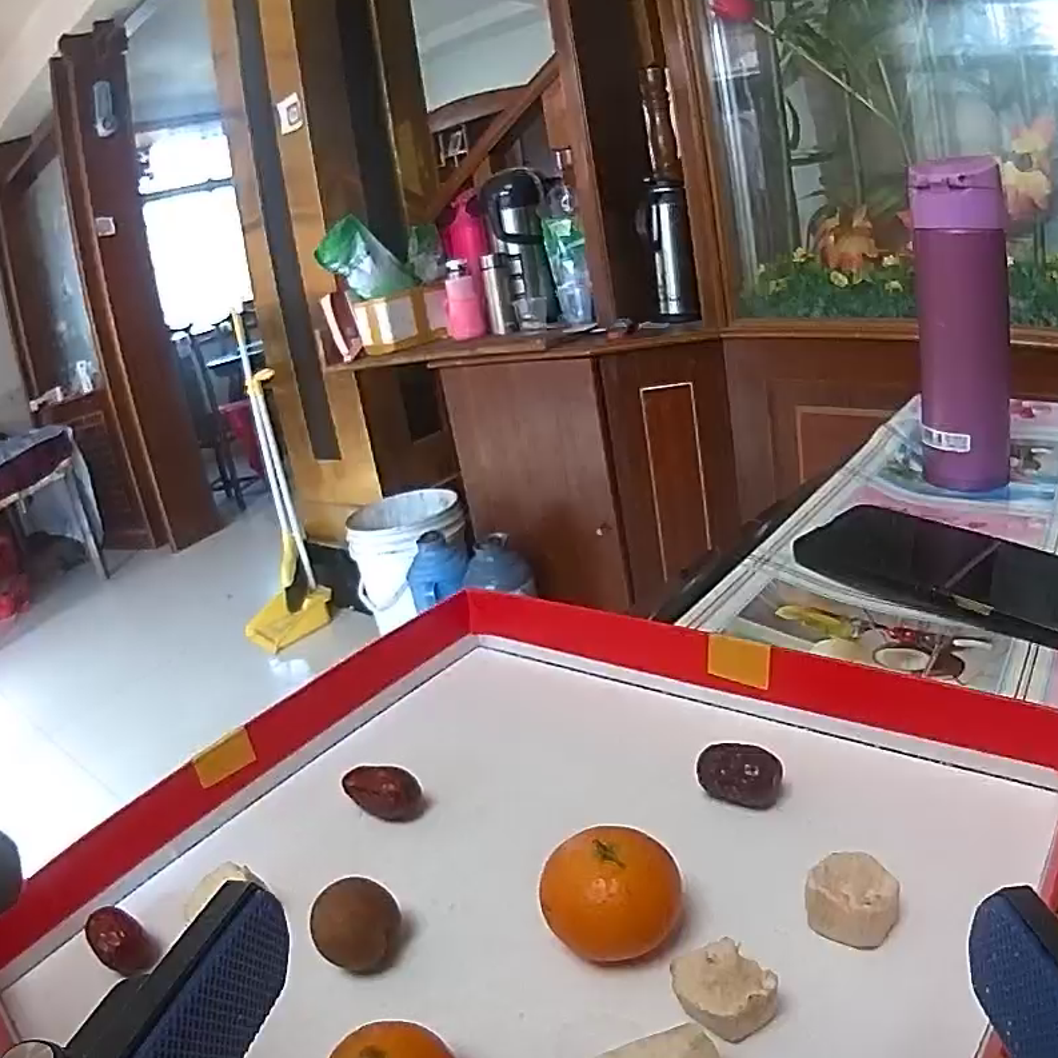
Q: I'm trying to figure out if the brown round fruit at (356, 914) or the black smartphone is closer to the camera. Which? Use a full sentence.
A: Depth-wise, of the brown round fruit at (356, 914) and the black smartphone, the nearer is the brown round fruit.
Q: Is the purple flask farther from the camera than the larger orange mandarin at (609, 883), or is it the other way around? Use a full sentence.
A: Ranking the purple flask and the larger orange mandarin at (609, 883) by depth, the farther comes out as the purple flask.
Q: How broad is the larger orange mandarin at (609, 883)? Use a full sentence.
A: The physical width of the larger orange mandarin at (609, 883) comes out to 3.5 cm.
